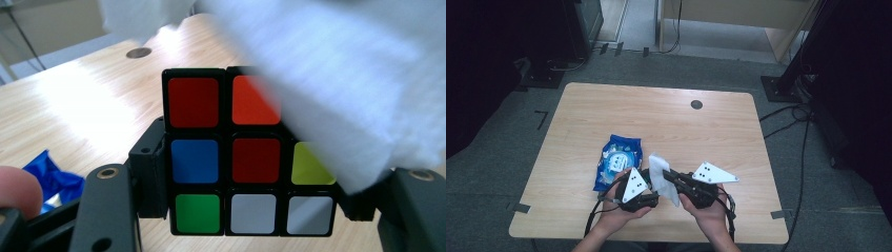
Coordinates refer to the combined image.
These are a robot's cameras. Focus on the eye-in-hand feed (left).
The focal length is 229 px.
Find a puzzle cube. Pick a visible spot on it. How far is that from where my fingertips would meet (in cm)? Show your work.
Where the fingertips would meet: pixel (243, 130), depth ≈ 11.2 cm
Puzzle cube: pixel (247, 158), depth ≈ 7.7 cm
Ahead = object depth - fingertip depth = 7.7 - 11.2 = -3.5 cm
Right of the fingertips ≈ -0.1 cm
Down from the fingertips ≈ 0.9 cm
Distance = √(ahead² + right² + down²) = √((-3.5)² + (-0.1)² + 0.9²) = 3.6 cm
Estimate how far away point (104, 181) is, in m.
0.064
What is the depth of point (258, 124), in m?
0.076
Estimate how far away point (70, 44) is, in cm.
138.1
